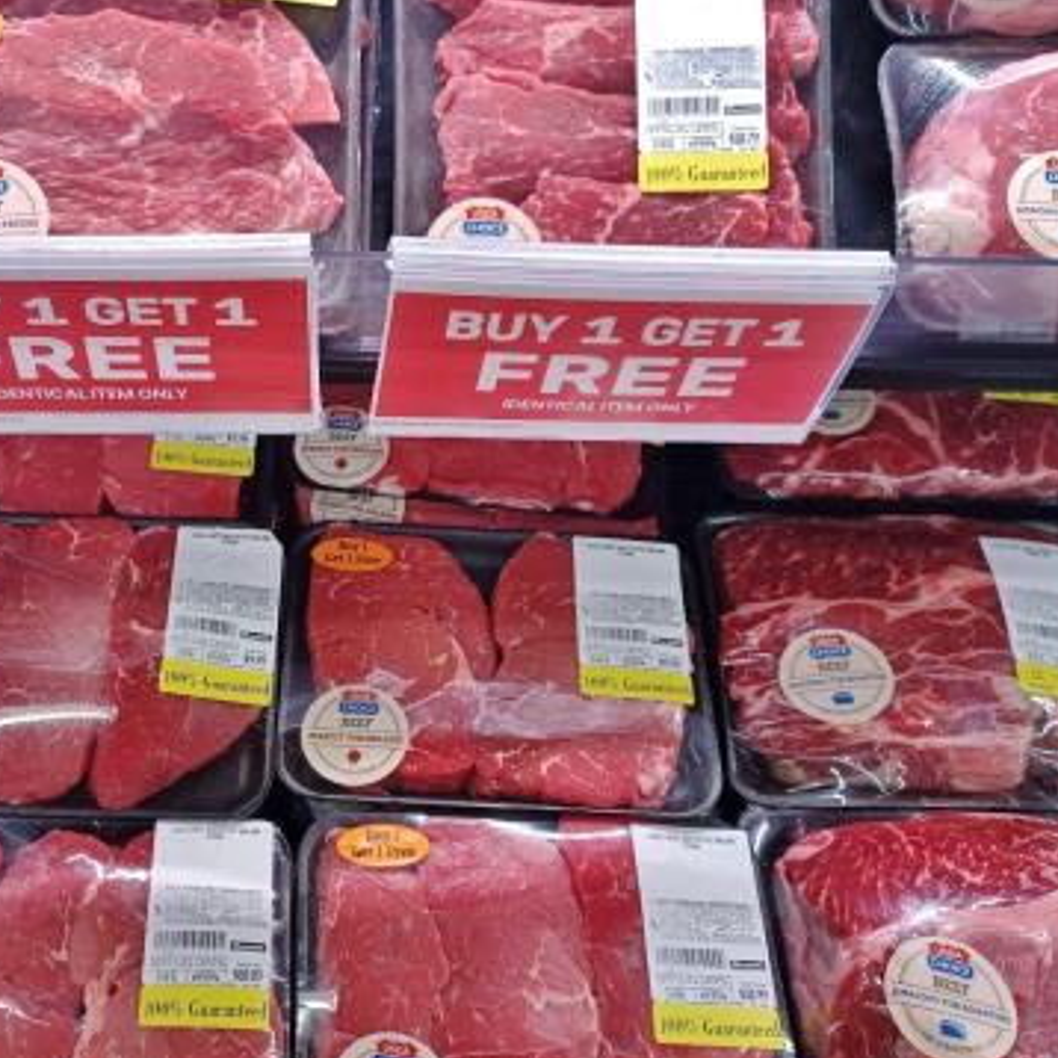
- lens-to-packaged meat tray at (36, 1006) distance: 32.7 in
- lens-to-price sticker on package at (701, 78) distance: 31.6 in
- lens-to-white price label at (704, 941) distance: 33.5 in
